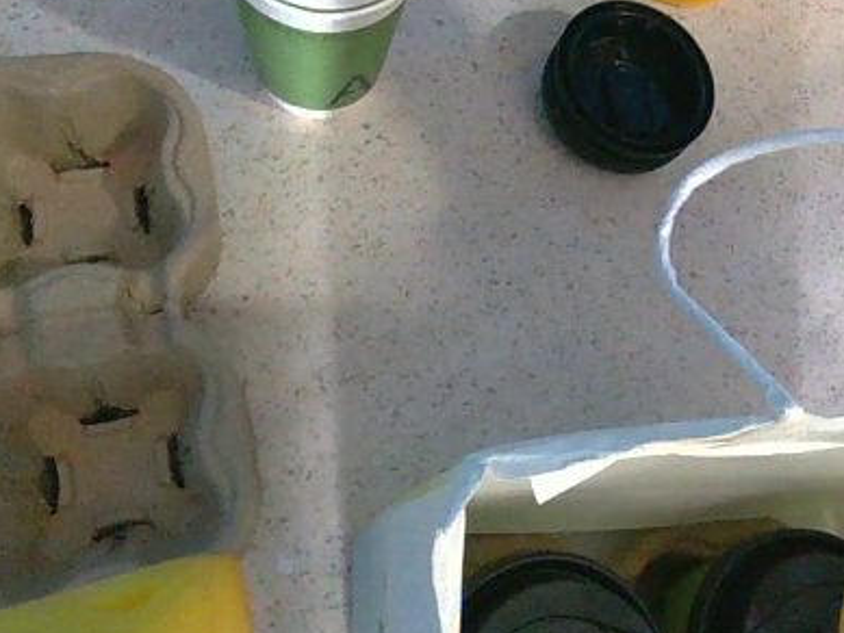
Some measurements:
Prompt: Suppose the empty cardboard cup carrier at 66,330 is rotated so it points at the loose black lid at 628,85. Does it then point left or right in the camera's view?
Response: right

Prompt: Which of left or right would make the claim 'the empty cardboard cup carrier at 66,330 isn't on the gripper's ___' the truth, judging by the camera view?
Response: right

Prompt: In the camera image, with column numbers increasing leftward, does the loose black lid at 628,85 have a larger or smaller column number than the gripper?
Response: smaller

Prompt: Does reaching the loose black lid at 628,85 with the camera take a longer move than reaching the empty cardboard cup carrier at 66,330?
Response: yes

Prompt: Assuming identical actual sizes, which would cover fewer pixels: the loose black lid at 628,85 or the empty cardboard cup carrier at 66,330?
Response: the loose black lid

